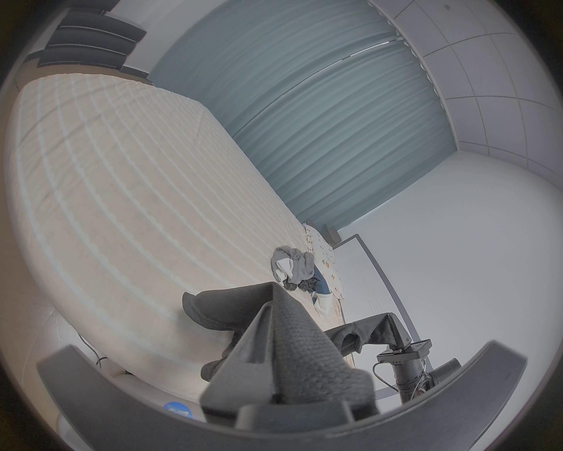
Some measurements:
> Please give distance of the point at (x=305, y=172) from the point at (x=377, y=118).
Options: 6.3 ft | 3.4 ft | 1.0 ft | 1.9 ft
3.4 ft
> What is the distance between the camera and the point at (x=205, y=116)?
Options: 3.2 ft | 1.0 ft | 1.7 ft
3.2 ft
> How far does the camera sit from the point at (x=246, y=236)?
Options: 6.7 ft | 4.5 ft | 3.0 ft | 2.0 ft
2.0 ft
